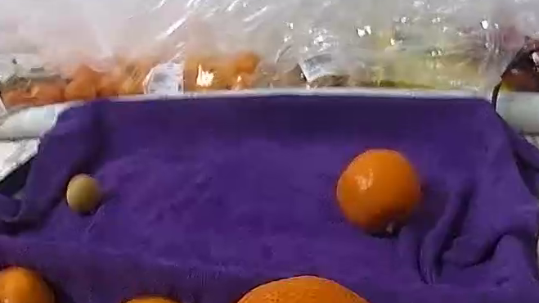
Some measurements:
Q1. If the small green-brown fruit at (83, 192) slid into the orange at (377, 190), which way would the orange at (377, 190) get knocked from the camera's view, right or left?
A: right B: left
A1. A: right

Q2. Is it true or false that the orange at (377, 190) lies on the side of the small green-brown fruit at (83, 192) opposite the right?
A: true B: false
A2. B: false

